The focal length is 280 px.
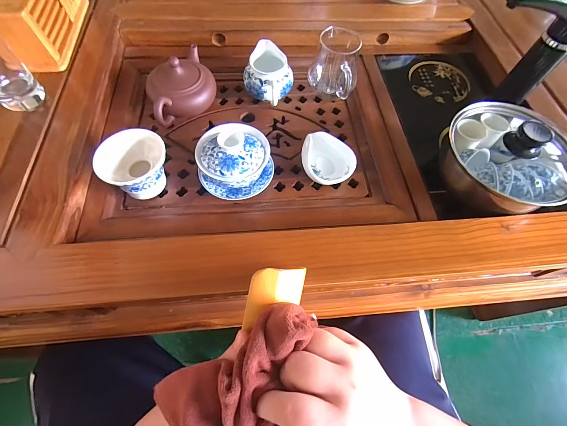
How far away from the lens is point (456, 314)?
1104 mm

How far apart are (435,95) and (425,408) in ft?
1.566

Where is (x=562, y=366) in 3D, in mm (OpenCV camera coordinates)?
(982, 541, 1001)

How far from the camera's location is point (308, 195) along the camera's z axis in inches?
15.94

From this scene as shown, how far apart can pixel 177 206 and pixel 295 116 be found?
0.793 ft

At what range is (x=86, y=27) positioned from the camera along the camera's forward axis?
50.0 cm

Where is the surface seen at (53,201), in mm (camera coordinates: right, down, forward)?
(-274, -14, 338)

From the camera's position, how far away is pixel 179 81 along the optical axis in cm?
42.5

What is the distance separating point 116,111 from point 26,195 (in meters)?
0.185

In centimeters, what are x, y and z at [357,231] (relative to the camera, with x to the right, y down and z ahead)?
(8.8, 2.3, 33.9)

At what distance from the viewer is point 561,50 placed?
37.6cm

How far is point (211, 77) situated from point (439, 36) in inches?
18.12

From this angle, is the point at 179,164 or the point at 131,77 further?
the point at 131,77

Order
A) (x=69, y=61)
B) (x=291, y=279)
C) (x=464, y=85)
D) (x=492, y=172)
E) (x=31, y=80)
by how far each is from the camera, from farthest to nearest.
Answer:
1. (x=464, y=85)
2. (x=69, y=61)
3. (x=31, y=80)
4. (x=492, y=172)
5. (x=291, y=279)

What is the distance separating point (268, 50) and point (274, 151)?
6.63 inches

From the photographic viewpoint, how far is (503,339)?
1.006 m

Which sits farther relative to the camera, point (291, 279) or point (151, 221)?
point (151, 221)

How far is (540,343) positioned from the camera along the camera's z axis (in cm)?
103.9

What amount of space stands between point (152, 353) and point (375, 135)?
0.562 metres

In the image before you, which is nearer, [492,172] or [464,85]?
[492,172]

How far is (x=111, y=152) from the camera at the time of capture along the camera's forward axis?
1.161 ft

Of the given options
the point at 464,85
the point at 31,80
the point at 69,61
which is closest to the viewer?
the point at 31,80

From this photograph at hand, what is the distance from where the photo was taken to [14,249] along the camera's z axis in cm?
30.9
